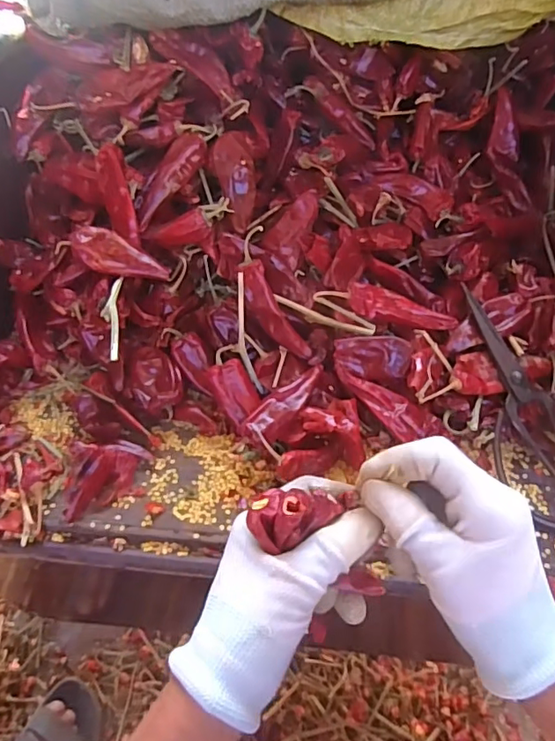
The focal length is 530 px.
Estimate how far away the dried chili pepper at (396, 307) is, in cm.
44.6
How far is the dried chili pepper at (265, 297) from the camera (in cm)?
43.7
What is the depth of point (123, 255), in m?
0.43
